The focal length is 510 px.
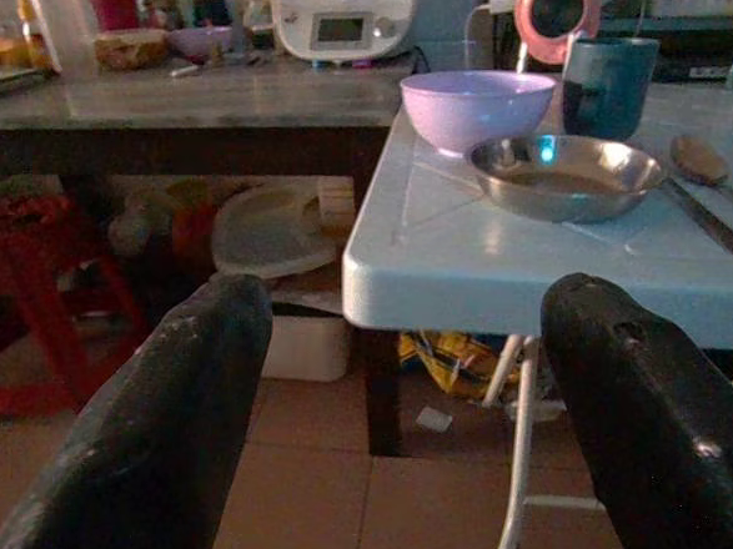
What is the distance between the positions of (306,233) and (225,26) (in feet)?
1.566

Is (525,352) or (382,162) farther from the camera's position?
(525,352)

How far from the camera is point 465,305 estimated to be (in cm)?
27.5

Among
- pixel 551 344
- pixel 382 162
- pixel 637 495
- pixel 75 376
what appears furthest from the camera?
pixel 75 376

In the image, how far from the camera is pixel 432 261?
11.50 inches

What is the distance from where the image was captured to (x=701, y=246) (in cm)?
29.3

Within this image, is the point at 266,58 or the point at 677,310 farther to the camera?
the point at 266,58

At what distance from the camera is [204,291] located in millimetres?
88

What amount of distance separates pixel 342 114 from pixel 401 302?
420mm

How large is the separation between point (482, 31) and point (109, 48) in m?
0.719

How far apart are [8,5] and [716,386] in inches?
51.23

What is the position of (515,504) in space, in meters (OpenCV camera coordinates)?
(0.223, 0.347, 0.751)

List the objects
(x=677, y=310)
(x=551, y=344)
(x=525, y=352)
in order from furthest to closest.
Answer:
(x=525, y=352) > (x=677, y=310) > (x=551, y=344)

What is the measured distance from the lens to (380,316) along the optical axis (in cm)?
28.3

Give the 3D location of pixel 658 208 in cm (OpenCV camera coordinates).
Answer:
(20.0, -4.5, 34.0)

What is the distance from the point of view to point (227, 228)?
1213mm

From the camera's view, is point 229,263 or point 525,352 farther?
point 229,263

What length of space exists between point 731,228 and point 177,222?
118.7cm

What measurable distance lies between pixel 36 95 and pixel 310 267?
1.867 ft

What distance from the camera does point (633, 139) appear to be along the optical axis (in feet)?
1.630

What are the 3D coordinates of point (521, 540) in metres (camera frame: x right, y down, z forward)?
(0.261, 0.450, 0.842)

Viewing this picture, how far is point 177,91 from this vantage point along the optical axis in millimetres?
819

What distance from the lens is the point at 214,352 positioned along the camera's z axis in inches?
2.80
